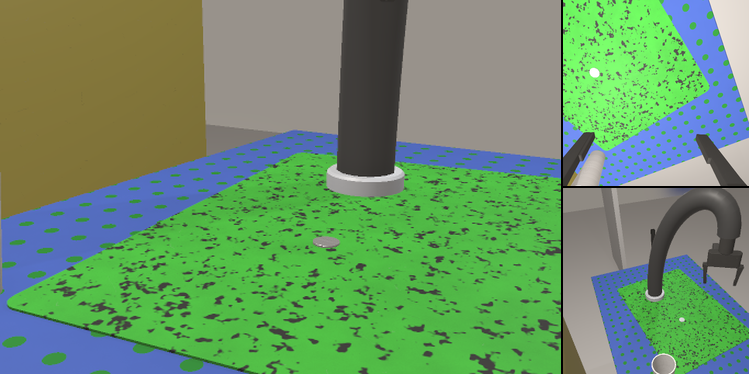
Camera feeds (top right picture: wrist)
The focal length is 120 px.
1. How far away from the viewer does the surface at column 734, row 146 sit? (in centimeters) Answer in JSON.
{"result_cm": 165.7}
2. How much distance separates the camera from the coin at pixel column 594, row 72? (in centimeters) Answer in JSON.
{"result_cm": 28.3}
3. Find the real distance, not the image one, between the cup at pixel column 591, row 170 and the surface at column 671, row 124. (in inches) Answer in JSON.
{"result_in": 9.9}
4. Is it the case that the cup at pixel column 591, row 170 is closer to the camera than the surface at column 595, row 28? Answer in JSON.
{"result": false}
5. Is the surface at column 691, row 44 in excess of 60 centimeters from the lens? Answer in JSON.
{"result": false}
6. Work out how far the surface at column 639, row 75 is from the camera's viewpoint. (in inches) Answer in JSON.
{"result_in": 11.6}
